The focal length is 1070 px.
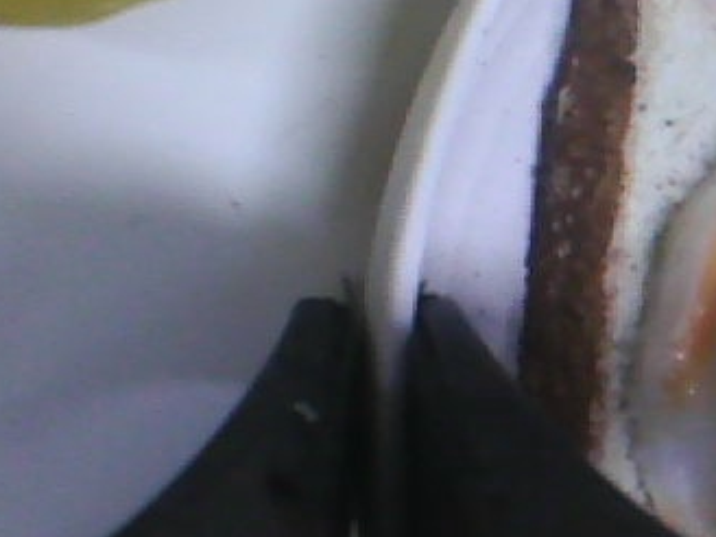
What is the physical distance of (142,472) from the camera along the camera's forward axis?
12.8cm

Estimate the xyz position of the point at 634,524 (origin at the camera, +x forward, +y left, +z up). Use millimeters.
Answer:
(78, -19, -18)

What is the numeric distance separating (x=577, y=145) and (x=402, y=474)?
0.062 m

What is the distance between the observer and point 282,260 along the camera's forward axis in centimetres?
14.0

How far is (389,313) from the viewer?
0.382 ft

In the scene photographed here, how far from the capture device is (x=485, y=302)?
0.153 metres

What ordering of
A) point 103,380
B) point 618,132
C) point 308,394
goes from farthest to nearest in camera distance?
1. point 618,132
2. point 103,380
3. point 308,394

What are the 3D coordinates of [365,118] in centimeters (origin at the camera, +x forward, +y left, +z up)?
(14.8, -0.1, 2.1)

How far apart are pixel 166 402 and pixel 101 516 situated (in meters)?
0.014

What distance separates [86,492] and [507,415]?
53mm

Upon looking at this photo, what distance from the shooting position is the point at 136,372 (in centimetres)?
12.7

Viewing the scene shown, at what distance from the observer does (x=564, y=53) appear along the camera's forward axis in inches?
6.27

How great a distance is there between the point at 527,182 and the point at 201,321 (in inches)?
2.12

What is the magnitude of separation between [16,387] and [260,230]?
0.116 ft

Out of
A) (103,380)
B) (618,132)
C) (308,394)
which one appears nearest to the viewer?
(308,394)

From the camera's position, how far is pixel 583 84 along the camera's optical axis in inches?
6.08

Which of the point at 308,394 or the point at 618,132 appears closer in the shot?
the point at 308,394

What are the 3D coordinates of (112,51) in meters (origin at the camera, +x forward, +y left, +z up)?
(0.124, 0.029, 0.025)

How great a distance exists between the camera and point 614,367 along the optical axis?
150 mm

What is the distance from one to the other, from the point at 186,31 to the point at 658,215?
0.071 m

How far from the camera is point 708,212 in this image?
153 mm

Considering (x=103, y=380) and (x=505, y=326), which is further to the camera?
(x=505, y=326)

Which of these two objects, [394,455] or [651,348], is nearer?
[394,455]
